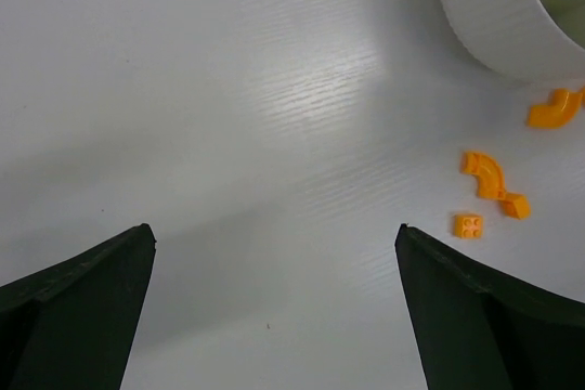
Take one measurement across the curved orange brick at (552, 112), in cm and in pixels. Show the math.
Real span ≈ 4.3 cm
Opposite edges: (533, 126), (579, 93)
Span in the image = sqrt((579 - 533)^2 + (126 - 93)^2) = 57 px
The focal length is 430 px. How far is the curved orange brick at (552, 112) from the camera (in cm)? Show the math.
Distance from the camera = focal length * real span / span in the image = 430 * 4.3 / 57 = 32.4 cm
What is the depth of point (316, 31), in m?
0.27
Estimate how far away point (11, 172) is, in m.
0.25
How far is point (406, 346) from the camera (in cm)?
31.2
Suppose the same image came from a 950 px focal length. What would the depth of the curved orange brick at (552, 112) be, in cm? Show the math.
Distance from the camera = focal length * real span / span in the image = 950 * 4.3 / 57 = 71.7 cm
